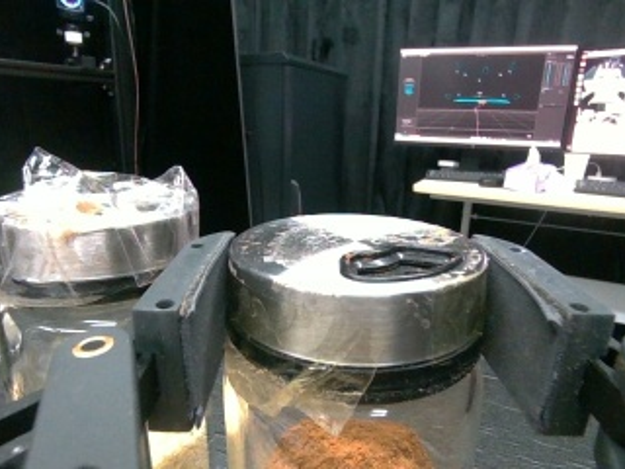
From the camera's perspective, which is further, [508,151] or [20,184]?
[508,151]

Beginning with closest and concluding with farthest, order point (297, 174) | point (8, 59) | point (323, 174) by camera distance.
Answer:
point (8, 59)
point (297, 174)
point (323, 174)

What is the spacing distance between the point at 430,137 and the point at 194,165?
899 mm

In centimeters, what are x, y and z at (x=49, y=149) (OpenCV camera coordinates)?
(-77.0, -24.9, 123.9)

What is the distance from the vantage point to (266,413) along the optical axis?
68 millimetres

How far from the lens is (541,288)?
0.07m

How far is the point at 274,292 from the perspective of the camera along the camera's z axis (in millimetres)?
64

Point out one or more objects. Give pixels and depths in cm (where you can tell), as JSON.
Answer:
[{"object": "film-covered jar", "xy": [86, 256]}, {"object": "clamped jar lid", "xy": [356, 286], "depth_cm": 6.2}]

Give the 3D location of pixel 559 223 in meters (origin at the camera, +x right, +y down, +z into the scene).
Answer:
(0.944, -0.041, 1.610)

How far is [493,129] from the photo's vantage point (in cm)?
156.6

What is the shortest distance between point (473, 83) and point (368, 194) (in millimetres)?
721

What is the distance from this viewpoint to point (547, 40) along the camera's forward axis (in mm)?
1622

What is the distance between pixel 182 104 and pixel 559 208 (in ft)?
3.93

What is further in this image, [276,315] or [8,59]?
[8,59]

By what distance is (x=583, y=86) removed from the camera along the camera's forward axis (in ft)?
4.72

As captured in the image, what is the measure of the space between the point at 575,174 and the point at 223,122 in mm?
1192

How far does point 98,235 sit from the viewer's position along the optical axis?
0.10 meters

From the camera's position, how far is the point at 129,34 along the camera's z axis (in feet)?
4.36
